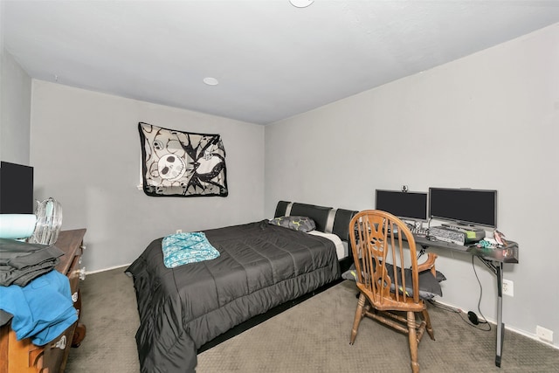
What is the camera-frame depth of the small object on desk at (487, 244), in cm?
165.1
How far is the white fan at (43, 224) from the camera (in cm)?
143.9
